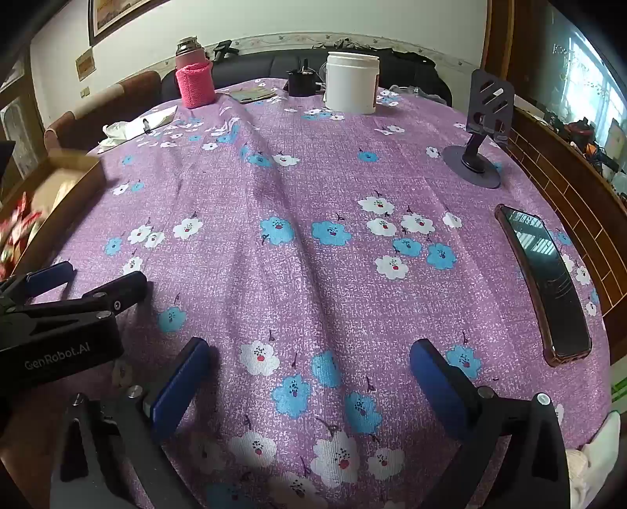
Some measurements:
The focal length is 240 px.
What's the 3D distance the booklet @ (252, 95) to the white tub @ (353, 81) (inches)?
Answer:
9.3 in
Distance of the pink-sleeved flask @ (193, 78) relative to the pen @ (147, 125) (inches)?
Answer:
5.6 in
Judging from the image, how far is the surface at (167, 96) from the black cup @ (300, 81) (inches)?
Answer:
53.8 in
distance from camera to the white tub @ (353, 81) (inches)?
Answer:
10.7 in
Which is the closer of the two, the phone stand @ (482, 137) or the black cup @ (300, 81)?
Answer:
the phone stand
How do the surface at (167, 96) and the booklet @ (252, 95) compare, which is closer to the camera?
Answer:
the booklet @ (252, 95)
Distance of the surface at (181, 173) from the lens (inches)?
Answer:
8.3 in
depth from camera for the pink-sleeved flask @ (193, 78)
Report lengths in inches.
Answer:
13.5 in
